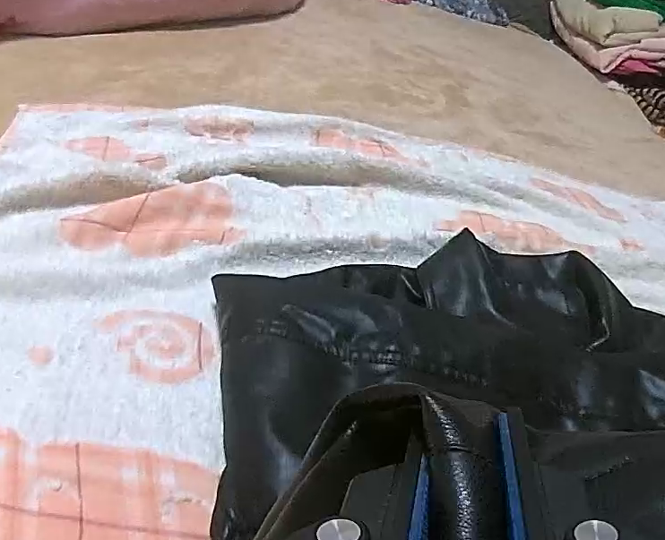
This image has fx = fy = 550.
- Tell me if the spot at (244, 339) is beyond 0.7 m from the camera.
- No.
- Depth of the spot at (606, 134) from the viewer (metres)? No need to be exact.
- The camera is 0.96 m from the spot at (606, 134).
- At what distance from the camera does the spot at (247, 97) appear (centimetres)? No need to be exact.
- Roughly 67 cm.
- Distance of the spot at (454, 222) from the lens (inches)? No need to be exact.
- Close to 20 in.
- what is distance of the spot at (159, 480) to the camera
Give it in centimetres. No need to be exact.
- 26 cm or so.
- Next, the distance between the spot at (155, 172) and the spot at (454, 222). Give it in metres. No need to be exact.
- I get 0.28 m.
